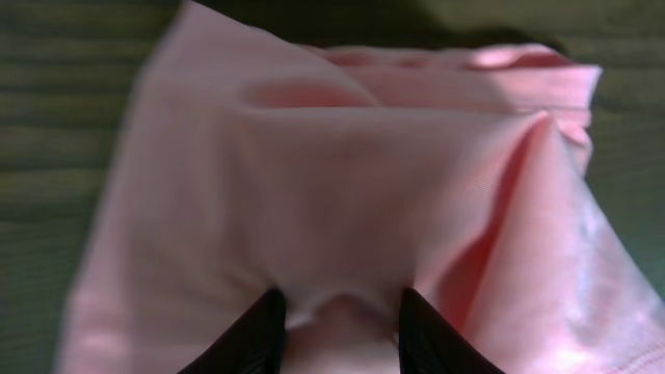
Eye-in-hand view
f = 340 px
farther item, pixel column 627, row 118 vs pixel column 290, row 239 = pixel column 627, row 118
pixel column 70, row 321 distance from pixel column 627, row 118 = 25.8 centimetres
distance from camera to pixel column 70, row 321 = 12.6 centimetres
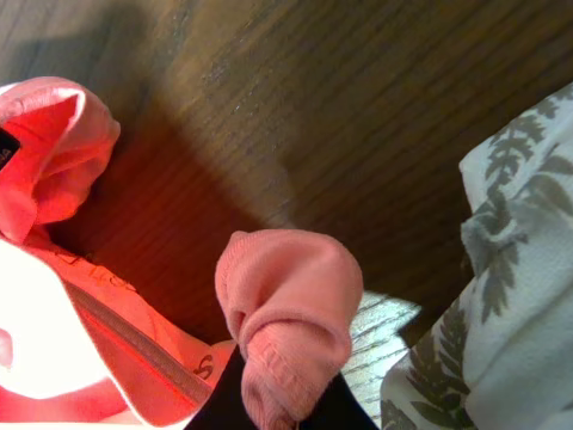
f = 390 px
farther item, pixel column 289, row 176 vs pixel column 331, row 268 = pixel column 289, row 176
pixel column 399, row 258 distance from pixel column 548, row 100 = 4.9 centimetres
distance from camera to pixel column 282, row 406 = 6.0 centimetres
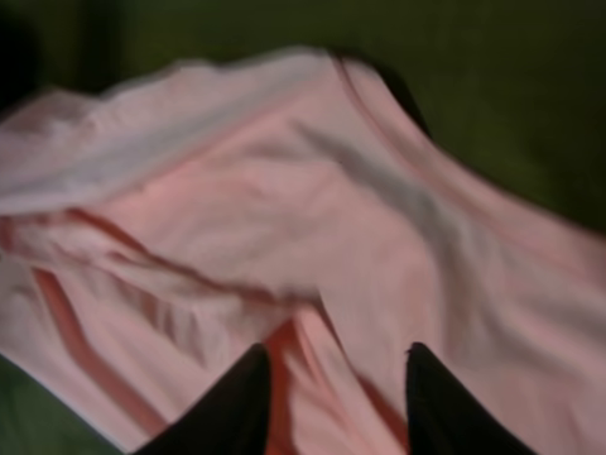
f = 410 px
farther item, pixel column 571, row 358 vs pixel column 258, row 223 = pixel column 258, row 223
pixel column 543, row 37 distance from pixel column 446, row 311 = 15.0 centimetres
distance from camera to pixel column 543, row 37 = 19.9 centimetres
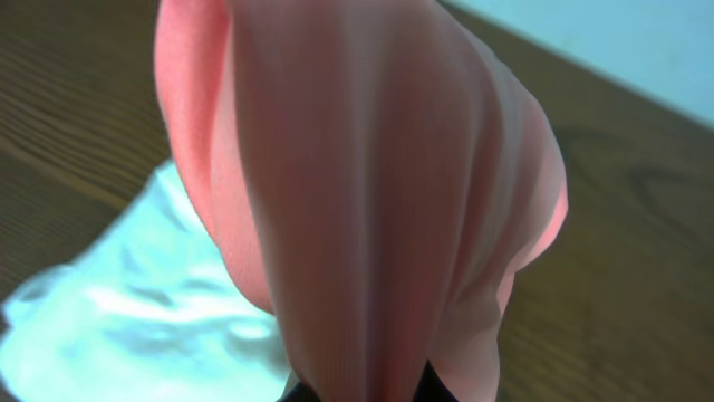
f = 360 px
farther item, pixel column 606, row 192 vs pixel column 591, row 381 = pixel column 606, row 192
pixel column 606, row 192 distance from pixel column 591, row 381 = 16.9 centimetres
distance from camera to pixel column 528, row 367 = 28.6 centimetres
